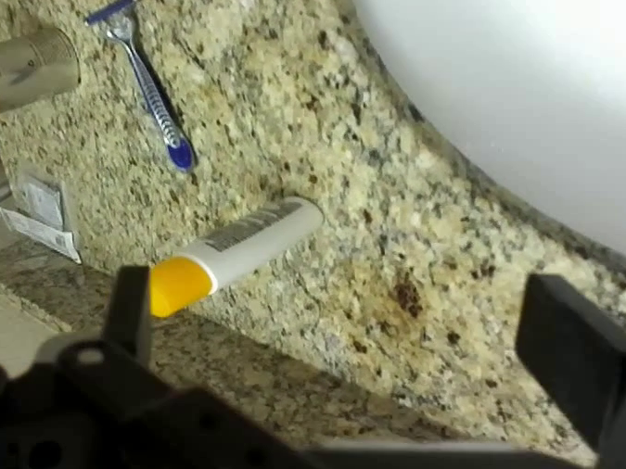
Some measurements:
Q: How much distance separates the camera from the surface at x=334, y=271? In metres, please. Digits only.
A: 0.407
Q: Which is farther out, the surface at x=6, y=249 or the surface at x=383, y=243?
A: surface at x=6, y=249
Q: What distance is the surface at x=360, y=429 from the camera at? In metres, please. Digits only.
A: 0.398
Q: Depth reading at the surface at x=516, y=366? In metres, please. Digits only.
A: 0.343
Q: The surface at x=133, y=47 and the surface at x=146, y=38: distance? In metres, please. Digits only.
A: 0.011
Q: distance camera the surface at x=146, y=38
In metres, please. Digits only.
A: 0.449
Q: What's the depth of the surface at x=133, y=47 in this frame? In metres, please. Digits only.
A: 0.451
Q: Straight-line distance, the surface at x=6, y=249 to the surface at x=360, y=429? In metres, please. Digits only.
A: 0.531
